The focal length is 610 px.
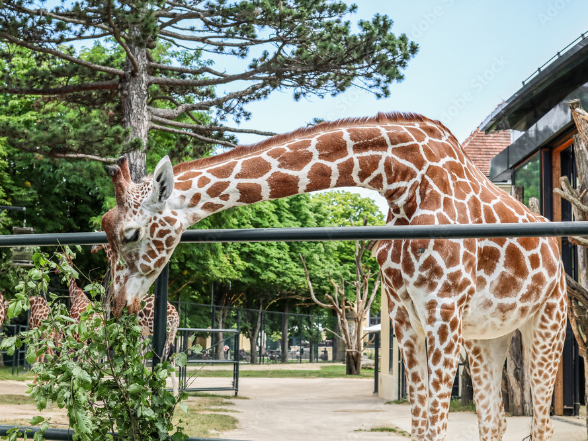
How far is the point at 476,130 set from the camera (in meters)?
18.3

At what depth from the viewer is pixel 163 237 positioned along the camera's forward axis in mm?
2413

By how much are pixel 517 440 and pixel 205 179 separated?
6.22 meters

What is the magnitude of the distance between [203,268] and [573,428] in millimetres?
17063

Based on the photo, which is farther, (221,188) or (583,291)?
(583,291)

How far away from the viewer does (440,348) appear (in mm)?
2392

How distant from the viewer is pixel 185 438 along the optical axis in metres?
1.94

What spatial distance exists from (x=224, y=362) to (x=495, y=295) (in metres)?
11.0

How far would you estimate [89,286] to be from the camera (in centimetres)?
195

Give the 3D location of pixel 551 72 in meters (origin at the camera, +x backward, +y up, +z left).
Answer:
(-9.43, 2.27, -3.96)

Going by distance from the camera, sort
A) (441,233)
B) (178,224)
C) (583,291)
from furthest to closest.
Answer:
(583,291) > (178,224) > (441,233)

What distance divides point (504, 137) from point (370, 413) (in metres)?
10.5

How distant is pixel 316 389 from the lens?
16.5 m

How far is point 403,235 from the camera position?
5.58ft

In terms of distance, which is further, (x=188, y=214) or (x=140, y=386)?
(x=188, y=214)

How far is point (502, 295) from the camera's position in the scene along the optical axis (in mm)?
2665

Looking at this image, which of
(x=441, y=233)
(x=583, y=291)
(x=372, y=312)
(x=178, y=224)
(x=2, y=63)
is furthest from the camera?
(x=372, y=312)

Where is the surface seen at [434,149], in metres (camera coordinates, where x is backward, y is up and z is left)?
(-2.73, 0.31, -0.62)

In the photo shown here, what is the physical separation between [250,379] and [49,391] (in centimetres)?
1910

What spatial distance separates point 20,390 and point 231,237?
489 inches

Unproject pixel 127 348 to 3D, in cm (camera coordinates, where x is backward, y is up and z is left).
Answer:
(-185, -39, 51)

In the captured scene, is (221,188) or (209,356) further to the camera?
(209,356)

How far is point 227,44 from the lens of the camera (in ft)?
41.4
